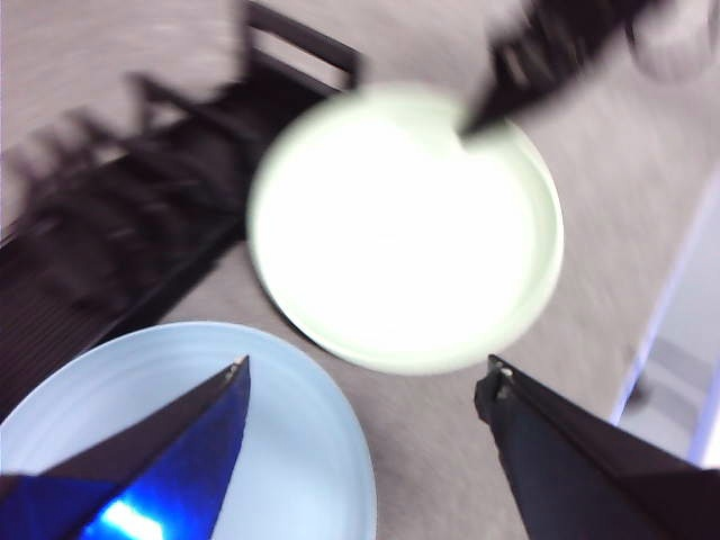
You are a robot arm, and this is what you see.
Which lies at the greater depth: the pale plate seen at <406, 244> or the blue plate seen at <304, 480>?
The pale plate
Does the pale plate seen at <406, 244> fit in 0.5 m of space side to side?
Yes
how far between the blue plate seen at <304, 480> and the pale plate seen at <406, 244>
Use m. Round it.
0.17 m
